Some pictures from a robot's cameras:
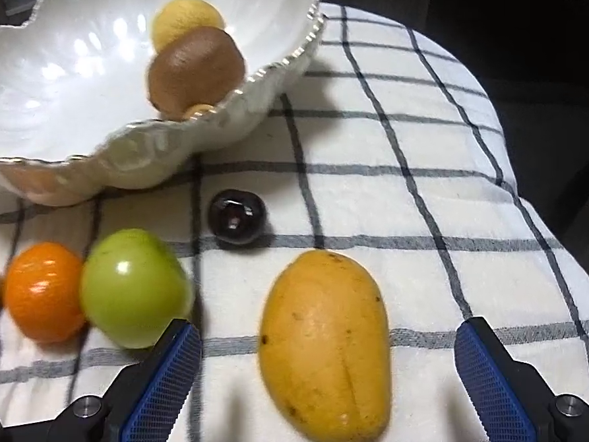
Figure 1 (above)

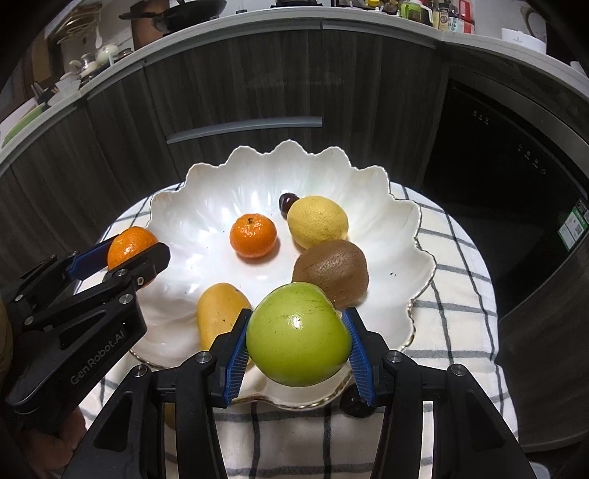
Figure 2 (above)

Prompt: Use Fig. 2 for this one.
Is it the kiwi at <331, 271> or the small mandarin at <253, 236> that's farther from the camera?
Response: small mandarin

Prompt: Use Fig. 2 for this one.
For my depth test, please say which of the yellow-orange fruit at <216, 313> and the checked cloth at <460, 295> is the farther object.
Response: checked cloth

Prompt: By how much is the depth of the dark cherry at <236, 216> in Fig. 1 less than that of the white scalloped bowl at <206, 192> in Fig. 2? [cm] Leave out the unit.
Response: 7.6

